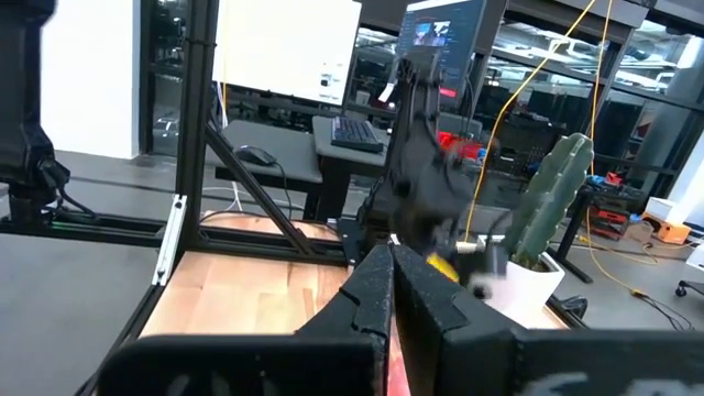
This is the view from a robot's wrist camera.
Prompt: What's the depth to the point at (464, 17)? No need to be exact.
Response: 1.0 metres

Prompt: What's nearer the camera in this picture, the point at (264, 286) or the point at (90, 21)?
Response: the point at (264, 286)

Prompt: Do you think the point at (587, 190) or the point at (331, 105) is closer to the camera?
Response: the point at (587, 190)

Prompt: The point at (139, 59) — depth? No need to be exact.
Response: 3.3 metres

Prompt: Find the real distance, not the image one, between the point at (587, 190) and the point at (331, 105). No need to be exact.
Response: 2.3 metres

